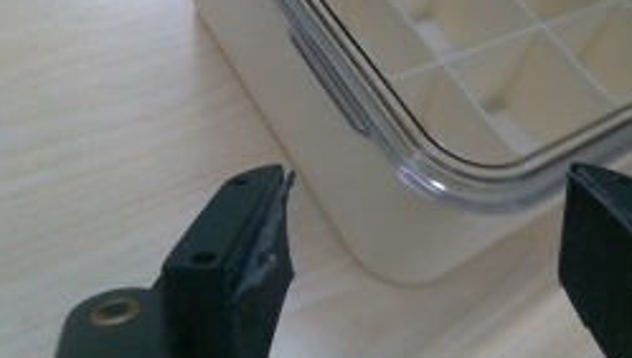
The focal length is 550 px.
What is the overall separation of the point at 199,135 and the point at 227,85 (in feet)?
0.098

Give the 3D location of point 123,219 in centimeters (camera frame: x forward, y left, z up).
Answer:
(21.1, 7.0, -1.5)

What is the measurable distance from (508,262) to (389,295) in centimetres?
5.5

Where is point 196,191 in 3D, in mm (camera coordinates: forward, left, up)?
(220, 45, -5)

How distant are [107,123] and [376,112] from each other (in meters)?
0.132

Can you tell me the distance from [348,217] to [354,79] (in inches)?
2.41

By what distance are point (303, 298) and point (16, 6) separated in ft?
0.598

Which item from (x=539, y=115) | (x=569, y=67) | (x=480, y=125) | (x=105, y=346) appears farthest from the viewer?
(x=539, y=115)

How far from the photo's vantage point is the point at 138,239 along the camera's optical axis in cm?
20.7

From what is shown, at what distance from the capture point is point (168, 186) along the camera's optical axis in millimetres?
220

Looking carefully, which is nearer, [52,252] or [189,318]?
[189,318]

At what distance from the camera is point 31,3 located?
25.8 cm

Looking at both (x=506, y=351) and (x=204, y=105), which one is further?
(x=204, y=105)

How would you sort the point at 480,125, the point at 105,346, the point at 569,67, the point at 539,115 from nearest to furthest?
the point at 105,346 → the point at 480,125 → the point at 569,67 → the point at 539,115

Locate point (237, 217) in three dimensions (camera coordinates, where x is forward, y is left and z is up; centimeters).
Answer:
(8.4, 1.1, -0.6)

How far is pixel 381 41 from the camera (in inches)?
9.23

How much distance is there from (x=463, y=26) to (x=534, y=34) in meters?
0.047

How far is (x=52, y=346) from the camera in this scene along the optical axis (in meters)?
0.186

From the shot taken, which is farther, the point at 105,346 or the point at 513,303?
the point at 513,303

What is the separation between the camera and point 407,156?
139 mm

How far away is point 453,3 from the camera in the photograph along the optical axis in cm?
26.7

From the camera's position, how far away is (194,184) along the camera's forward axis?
0.222 meters

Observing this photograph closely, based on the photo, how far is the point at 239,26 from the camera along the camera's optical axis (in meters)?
0.221
